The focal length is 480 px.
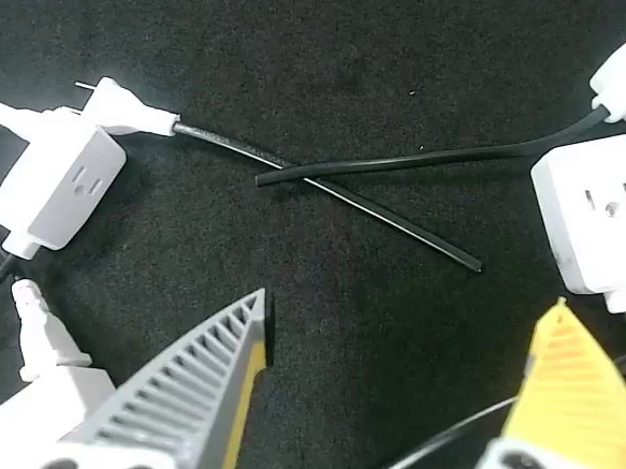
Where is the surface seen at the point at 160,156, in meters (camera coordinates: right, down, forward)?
(-0.067, -0.034, 0.212)

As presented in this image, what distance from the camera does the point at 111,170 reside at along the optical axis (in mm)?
203

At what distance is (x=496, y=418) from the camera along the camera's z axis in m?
0.162

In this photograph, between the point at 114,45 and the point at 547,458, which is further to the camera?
the point at 114,45

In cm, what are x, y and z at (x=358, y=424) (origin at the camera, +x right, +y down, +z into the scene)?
(1.6, 6.7, 17.3)

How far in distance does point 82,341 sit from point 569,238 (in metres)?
0.186

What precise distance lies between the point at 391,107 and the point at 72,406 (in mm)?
165

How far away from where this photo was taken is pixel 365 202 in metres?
0.195

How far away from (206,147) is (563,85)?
5.98 inches

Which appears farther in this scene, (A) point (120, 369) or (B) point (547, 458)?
(A) point (120, 369)

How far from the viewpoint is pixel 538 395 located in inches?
3.69

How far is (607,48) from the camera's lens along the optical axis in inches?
8.10

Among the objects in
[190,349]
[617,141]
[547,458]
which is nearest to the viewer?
[547,458]

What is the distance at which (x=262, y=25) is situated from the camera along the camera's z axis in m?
0.227

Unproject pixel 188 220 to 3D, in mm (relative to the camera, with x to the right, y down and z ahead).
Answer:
(-52, -6, 202)

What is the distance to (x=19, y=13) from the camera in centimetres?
24.4

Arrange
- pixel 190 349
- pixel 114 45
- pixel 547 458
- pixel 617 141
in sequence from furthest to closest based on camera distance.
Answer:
pixel 114 45 → pixel 617 141 → pixel 190 349 → pixel 547 458

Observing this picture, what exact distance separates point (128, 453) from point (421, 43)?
7.84 inches

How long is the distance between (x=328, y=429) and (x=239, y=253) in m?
0.074

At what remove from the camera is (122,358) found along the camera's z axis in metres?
0.188

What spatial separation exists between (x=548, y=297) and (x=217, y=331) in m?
0.126

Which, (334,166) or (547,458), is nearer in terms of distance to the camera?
(547,458)

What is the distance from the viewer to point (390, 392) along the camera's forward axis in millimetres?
175
